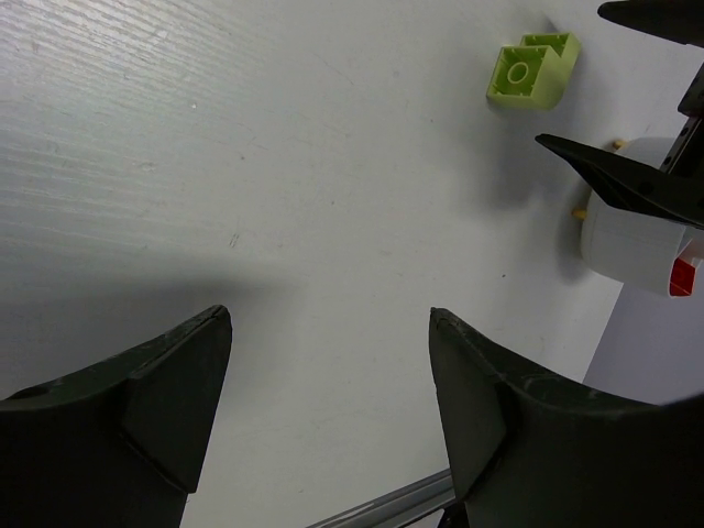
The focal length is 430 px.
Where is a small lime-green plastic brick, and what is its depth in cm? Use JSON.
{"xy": [534, 70], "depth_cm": 26.3}
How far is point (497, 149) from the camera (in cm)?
30.9
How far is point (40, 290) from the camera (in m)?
0.15
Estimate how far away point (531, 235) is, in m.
0.39
